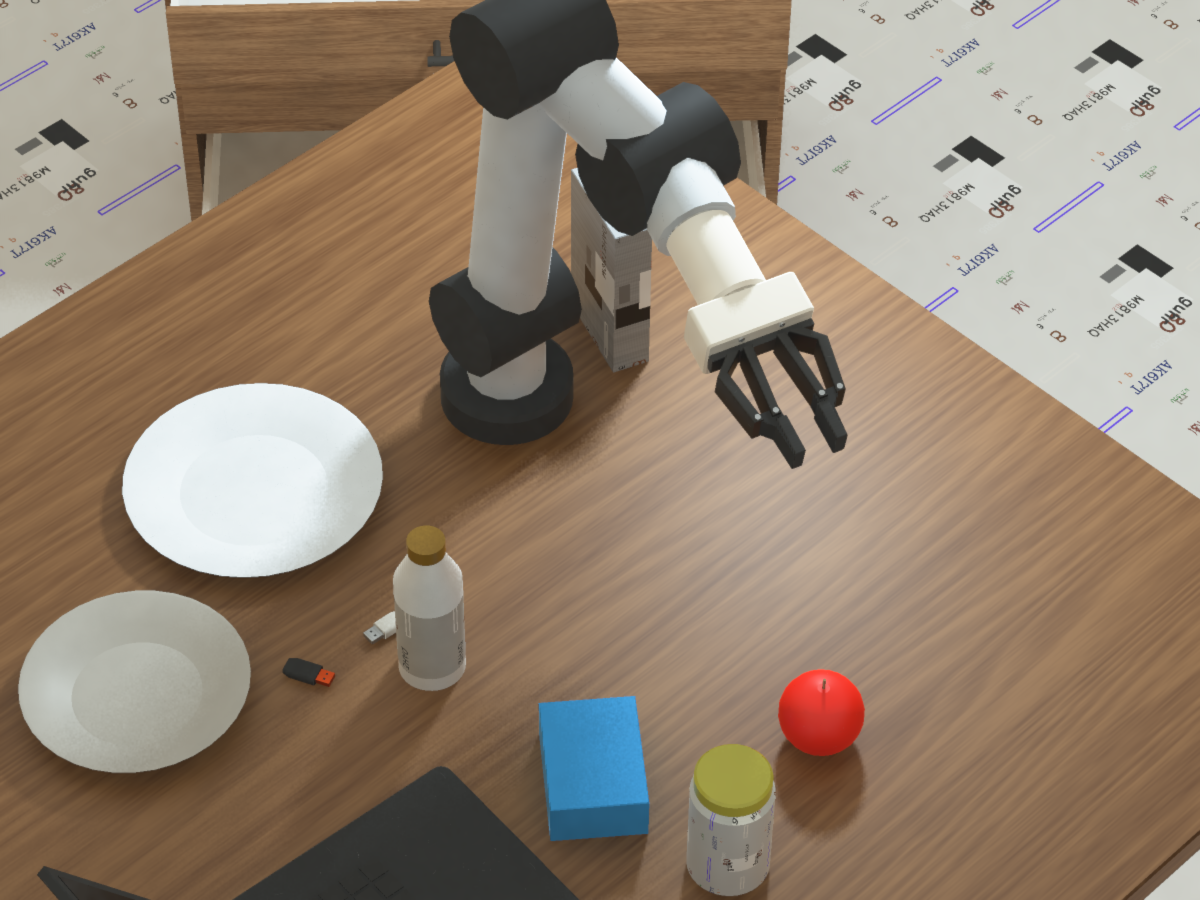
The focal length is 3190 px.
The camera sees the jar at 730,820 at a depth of 2.34 m.
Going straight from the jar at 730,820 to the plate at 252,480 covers 0.58 m.
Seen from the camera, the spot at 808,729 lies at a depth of 2.47 m.
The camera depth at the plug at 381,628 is 2.58 m.
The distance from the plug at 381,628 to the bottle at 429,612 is 0.11 m.
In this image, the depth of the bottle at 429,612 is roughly 2.48 m.
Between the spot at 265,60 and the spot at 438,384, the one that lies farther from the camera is the spot at 265,60.
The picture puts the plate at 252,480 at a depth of 2.69 m.
